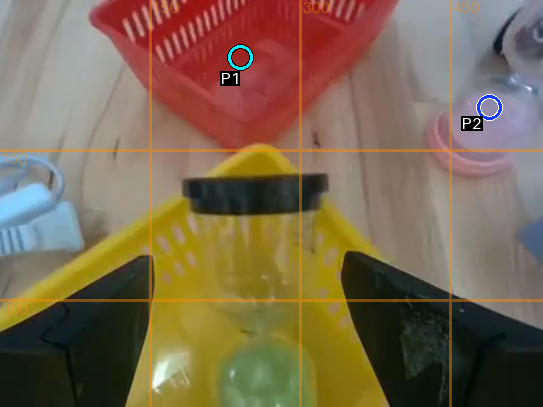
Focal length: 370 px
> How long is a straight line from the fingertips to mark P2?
0.154 metres
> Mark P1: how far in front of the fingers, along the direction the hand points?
0.166 metres
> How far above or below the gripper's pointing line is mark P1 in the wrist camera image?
up 0.066 metres
